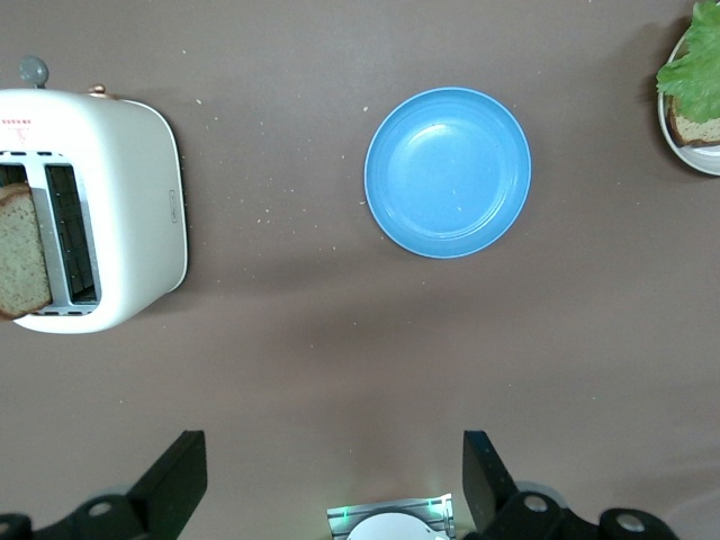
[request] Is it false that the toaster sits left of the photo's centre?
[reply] no
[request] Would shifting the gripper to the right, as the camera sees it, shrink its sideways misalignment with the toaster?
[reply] no
